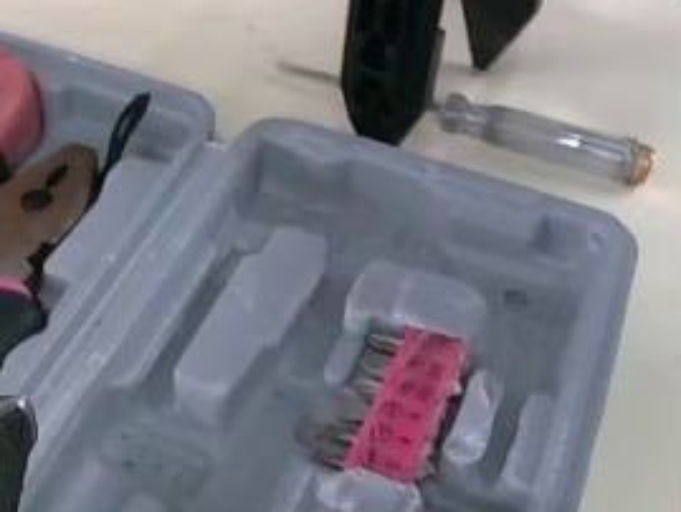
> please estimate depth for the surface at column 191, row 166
11.5 inches
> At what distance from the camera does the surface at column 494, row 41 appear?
13.7 inches
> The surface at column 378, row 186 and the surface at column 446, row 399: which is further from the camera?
The surface at column 378, row 186
